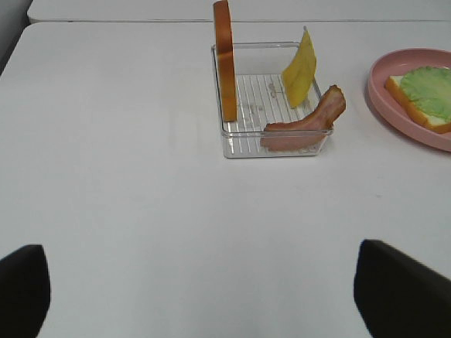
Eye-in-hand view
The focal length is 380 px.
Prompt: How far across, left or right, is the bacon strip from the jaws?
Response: 15.7 centimeters right

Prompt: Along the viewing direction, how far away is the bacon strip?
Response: roughly 45.1 centimeters

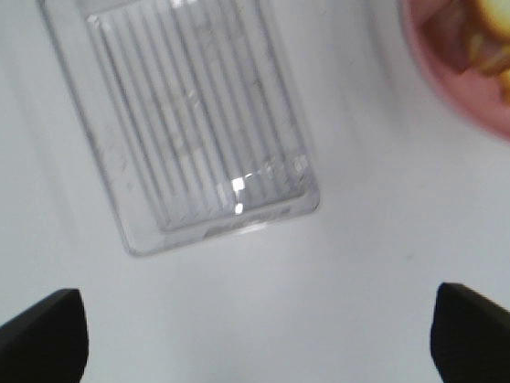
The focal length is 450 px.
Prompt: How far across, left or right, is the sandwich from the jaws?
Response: 14.2 centimeters right

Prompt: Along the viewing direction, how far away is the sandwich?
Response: roughly 26.2 centimeters

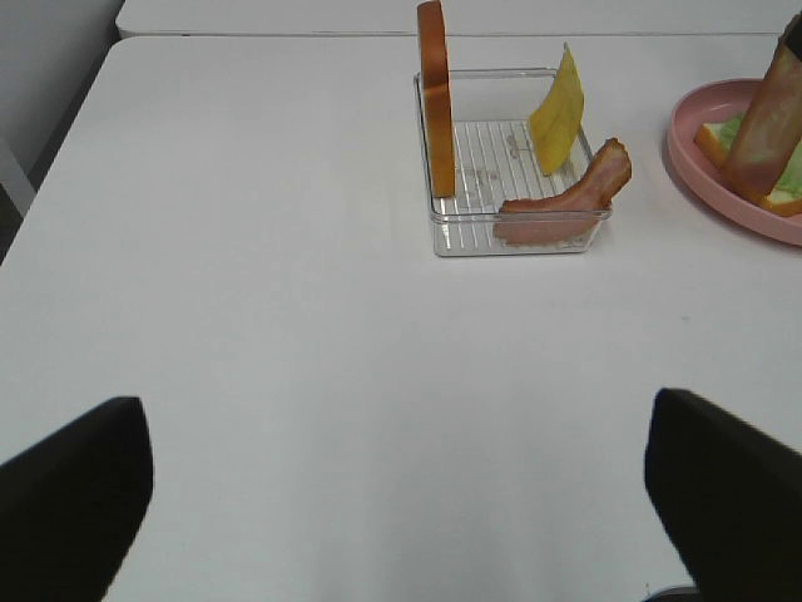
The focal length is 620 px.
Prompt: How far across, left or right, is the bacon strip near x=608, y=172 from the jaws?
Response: 15.7 centimeters right

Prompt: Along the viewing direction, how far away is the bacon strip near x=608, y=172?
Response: roughly 45.1 centimeters

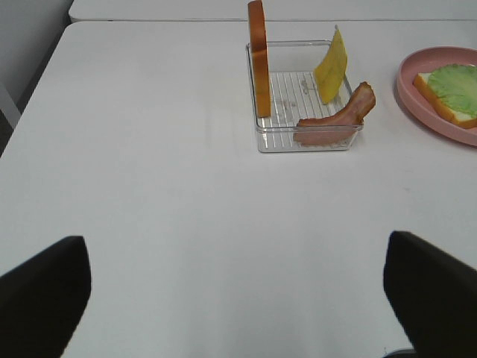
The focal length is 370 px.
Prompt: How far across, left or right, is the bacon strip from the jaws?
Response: 15.7 centimeters right

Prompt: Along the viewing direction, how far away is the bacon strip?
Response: roughly 45.1 centimeters

